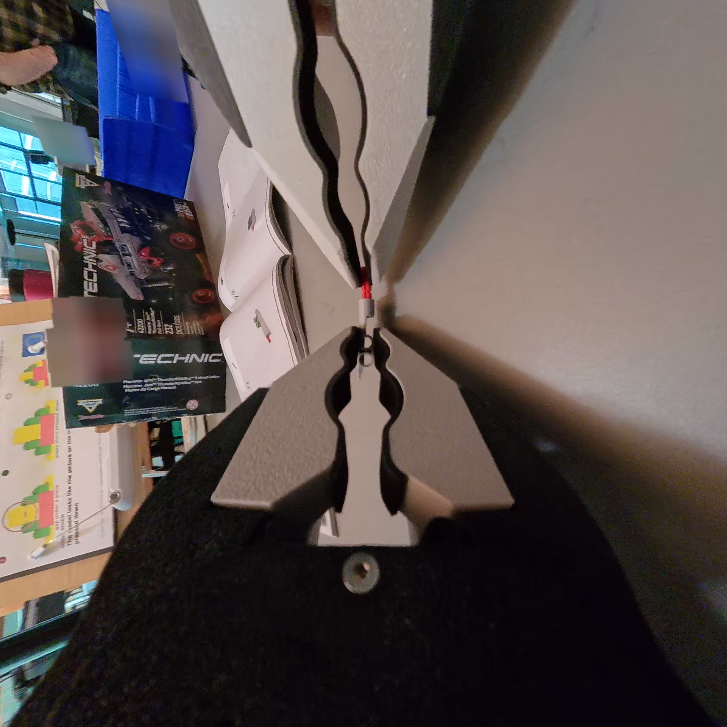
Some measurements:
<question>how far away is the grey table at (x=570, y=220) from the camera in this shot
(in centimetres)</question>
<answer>9.2 cm.</answer>
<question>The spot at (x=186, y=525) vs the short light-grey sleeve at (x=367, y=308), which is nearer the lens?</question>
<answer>The spot at (x=186, y=525).</answer>
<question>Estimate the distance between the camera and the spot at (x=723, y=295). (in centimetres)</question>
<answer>6.9 cm.</answer>
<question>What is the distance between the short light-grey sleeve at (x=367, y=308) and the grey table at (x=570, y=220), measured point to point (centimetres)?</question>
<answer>7.9 cm.</answer>
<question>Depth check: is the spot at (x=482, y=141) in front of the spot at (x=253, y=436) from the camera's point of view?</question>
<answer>Nope.</answer>
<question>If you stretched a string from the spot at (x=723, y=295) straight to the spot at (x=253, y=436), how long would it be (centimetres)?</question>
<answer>11.6 cm.</answer>
